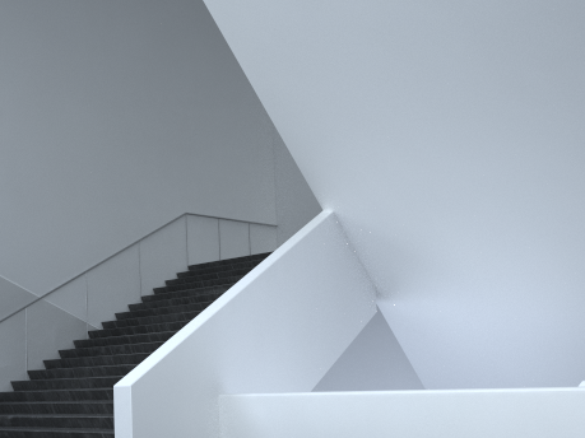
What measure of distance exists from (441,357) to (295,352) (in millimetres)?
4515

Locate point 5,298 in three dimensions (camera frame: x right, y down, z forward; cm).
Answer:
(-487, 135, 1922)

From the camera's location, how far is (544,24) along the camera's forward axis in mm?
10874

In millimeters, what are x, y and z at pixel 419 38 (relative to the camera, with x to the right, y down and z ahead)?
(1385, -1958, 12291)

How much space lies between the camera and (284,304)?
15.3m

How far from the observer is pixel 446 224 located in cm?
1531

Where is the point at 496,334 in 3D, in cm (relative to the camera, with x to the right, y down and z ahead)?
(310, 175, 1713)

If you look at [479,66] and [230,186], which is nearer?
[479,66]

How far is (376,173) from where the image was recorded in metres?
15.4

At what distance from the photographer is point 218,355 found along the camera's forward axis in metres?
13.5

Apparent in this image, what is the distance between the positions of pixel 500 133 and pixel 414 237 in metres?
3.69

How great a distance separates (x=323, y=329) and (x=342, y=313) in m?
0.78

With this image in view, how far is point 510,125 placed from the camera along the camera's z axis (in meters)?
12.5

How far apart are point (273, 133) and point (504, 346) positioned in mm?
10805

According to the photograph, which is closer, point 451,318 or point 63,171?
point 451,318

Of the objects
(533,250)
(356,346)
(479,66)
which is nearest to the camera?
(479,66)

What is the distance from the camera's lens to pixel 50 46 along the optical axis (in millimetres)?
20796

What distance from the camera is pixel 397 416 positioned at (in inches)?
440

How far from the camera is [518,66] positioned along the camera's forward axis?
11637 mm

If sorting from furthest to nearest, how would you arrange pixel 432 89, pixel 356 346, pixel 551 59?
pixel 356 346
pixel 432 89
pixel 551 59

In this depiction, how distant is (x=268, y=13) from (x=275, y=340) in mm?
4290

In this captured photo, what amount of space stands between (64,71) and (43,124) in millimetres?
1210

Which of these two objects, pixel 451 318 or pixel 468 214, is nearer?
pixel 468 214
